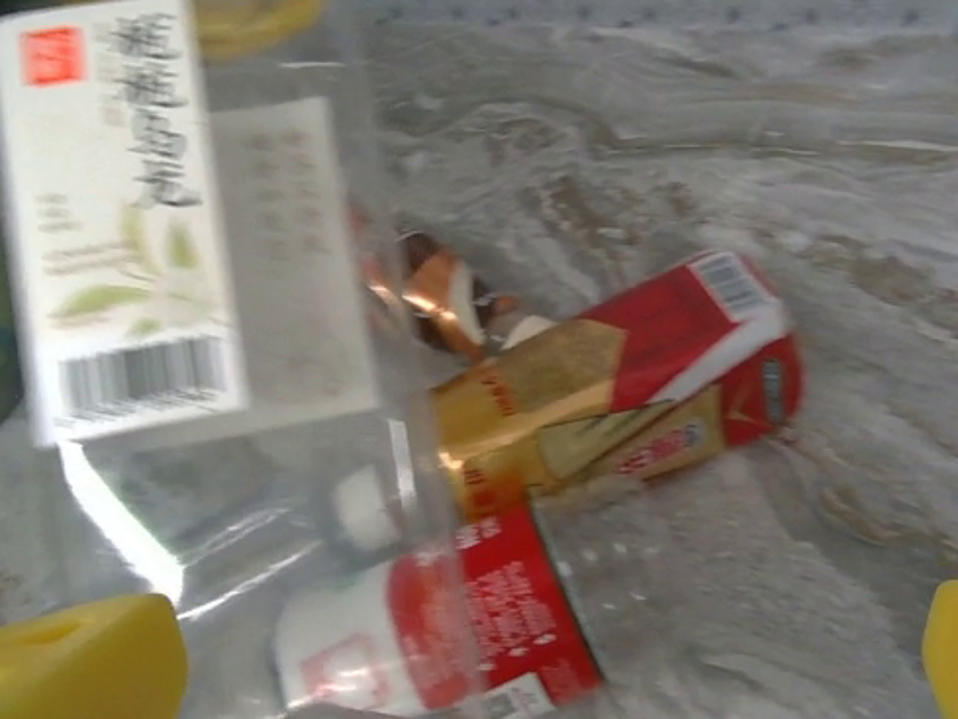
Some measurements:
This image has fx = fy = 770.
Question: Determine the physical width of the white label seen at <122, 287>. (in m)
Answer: 0.036 m.

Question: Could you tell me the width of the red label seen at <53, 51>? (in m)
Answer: 0.010 m.

